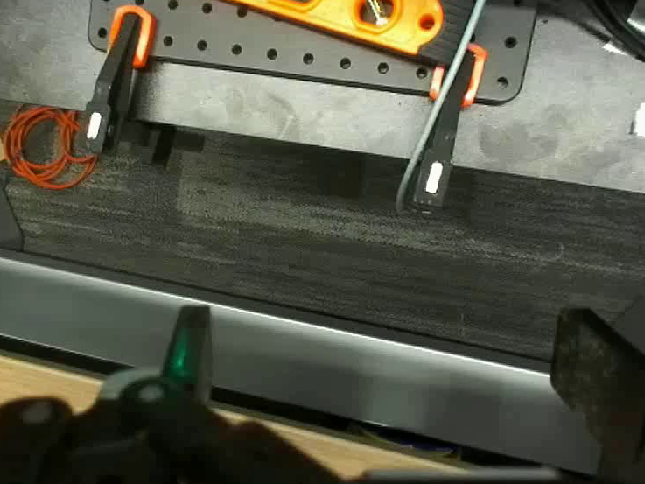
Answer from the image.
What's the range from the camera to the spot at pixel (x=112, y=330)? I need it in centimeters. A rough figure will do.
127 cm or so.
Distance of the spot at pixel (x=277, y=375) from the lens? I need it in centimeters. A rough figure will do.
Looks like 123 cm.
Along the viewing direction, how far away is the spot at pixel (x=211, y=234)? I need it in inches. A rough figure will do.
The spot at pixel (x=211, y=234) sits about 58 in away.
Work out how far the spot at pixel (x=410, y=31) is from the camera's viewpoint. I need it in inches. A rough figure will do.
About 17 in.
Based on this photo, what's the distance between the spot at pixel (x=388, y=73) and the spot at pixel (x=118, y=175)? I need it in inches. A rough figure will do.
Approximately 47 in.
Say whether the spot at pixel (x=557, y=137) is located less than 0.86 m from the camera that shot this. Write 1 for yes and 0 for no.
1
